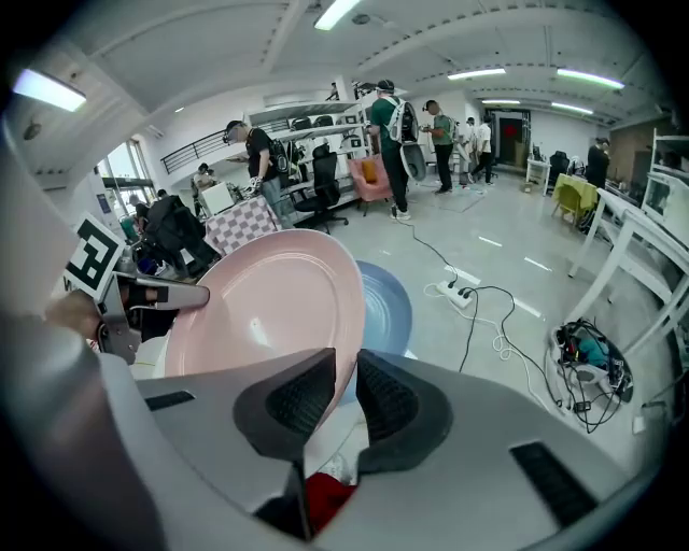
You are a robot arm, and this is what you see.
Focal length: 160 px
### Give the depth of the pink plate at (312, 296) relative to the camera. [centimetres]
15.1 cm

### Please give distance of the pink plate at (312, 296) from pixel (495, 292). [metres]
1.296 m

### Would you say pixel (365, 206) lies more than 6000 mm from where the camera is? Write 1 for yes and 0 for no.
0

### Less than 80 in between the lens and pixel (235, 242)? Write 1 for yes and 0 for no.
1

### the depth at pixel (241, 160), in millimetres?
1496 mm

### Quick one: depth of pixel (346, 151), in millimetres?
2472 mm

